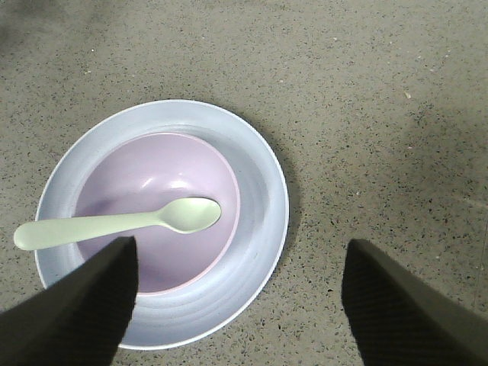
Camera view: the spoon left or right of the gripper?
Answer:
Left
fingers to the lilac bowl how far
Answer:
Roughly 9.8 in
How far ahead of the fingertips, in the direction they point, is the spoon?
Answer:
Roughly 7.8 in
